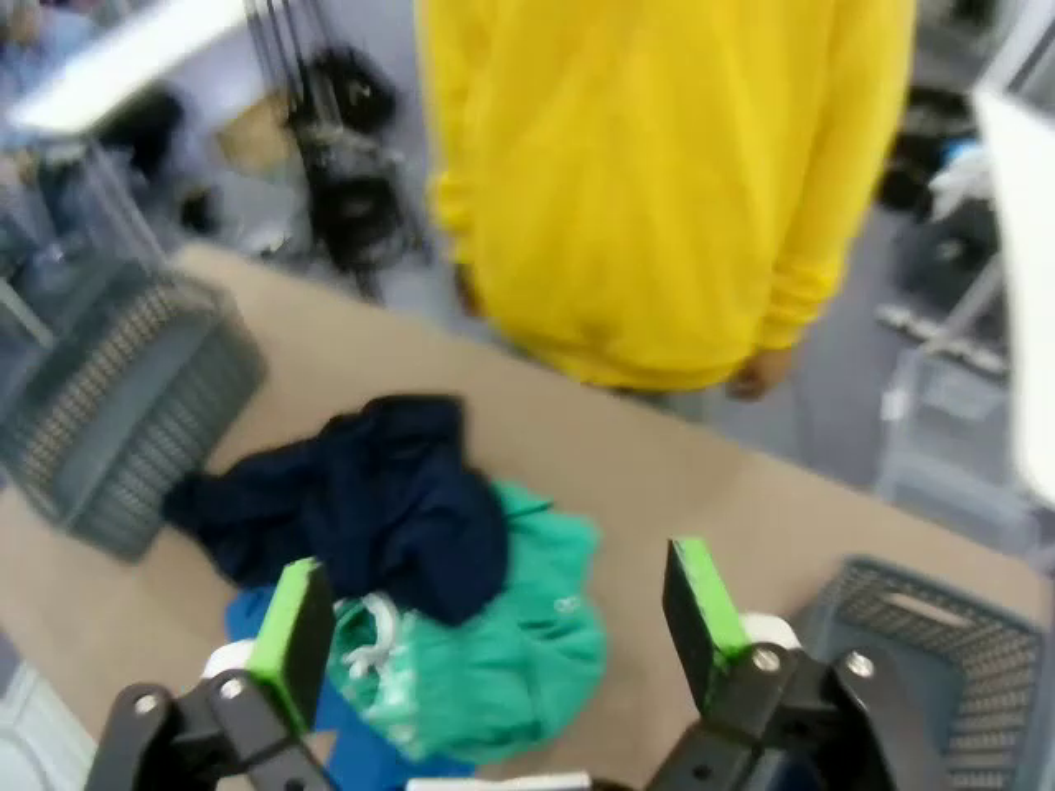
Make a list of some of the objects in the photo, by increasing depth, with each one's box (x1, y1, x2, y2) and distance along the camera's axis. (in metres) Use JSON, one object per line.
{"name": "green cloth garment", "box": [328, 483, 607, 765], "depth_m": 0.376}
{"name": "gray plastic basket", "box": [798, 559, 1050, 791], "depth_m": 0.396}
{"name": "blue cloth", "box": [224, 588, 475, 791], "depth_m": 0.432}
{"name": "navy blue garment", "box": [163, 396, 509, 626], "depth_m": 0.464}
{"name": "white table", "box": [974, 87, 1055, 508], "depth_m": 0.609}
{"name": "gray plastic basket", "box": [0, 267, 264, 560], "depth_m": 0.628}
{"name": "white table", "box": [7, 0, 246, 138], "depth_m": 1.348}
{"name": "clear plastic bin", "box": [875, 349, 1040, 557], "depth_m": 1.458}
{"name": "cardboard box", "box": [216, 92, 293, 176], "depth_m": 1.916}

